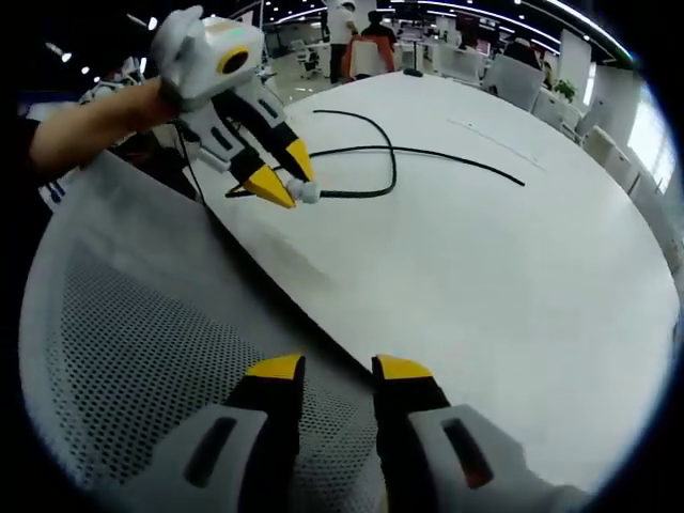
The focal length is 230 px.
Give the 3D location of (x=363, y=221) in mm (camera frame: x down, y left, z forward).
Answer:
(-50, -27, 300)

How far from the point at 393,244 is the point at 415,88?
29.62 inches

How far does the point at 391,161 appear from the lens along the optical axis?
36.9 cm

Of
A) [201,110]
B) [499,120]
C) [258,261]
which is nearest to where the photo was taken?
[201,110]

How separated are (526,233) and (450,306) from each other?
0.637 feet

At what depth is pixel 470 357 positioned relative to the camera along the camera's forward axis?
7.64 inches

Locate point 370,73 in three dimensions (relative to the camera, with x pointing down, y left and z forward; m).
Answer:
(-2.458, -0.355, 2.228)

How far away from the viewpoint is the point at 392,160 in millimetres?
367

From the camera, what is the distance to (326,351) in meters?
0.227

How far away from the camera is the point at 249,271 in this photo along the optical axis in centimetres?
28.4

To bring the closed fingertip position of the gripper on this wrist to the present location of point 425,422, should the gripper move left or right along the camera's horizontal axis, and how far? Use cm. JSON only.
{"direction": "right", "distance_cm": 2.1}

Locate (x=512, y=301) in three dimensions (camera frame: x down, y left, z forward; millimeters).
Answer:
(53, -207, 217)

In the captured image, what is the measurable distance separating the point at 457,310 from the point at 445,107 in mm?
629

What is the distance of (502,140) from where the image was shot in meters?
0.417

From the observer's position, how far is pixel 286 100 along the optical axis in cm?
307.0

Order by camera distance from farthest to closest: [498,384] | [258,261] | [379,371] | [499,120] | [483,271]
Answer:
[499,120] → [258,261] → [483,271] → [498,384] → [379,371]

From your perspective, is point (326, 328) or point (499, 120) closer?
point (326, 328)

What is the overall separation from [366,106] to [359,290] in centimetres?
54.5

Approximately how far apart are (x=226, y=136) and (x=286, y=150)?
57 millimetres

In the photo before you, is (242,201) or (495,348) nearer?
(495,348)

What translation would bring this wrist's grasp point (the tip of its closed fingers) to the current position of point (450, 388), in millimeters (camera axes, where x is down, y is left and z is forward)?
(68, -103, 55)

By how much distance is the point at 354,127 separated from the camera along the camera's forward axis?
453 mm

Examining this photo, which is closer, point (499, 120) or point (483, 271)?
point (483, 271)

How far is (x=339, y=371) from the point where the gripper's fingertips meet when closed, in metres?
0.099

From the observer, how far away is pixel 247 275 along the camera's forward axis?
0.279 m

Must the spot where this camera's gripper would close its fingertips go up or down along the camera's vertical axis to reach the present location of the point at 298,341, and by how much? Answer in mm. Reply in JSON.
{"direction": "down", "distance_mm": 28}

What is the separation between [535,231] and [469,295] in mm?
192
